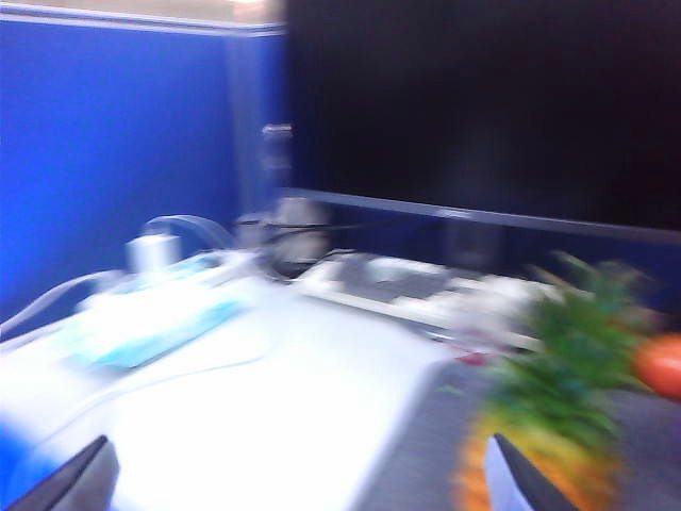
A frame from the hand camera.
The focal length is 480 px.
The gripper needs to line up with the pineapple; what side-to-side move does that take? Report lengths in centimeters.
right: 13.7 cm
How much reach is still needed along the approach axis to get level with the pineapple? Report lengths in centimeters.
approximately 16.2 cm
